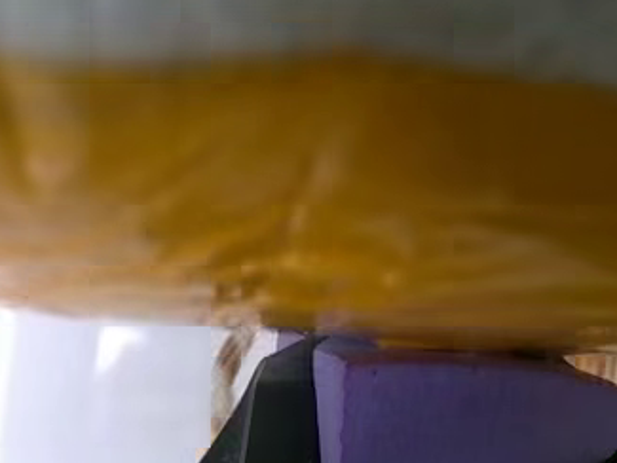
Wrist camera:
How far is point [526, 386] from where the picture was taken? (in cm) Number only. 6.3
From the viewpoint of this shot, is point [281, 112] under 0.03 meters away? no
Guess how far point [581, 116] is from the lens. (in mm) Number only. 46
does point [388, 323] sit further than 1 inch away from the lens yes
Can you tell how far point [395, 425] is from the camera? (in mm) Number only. 62
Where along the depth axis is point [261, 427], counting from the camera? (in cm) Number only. 7.2
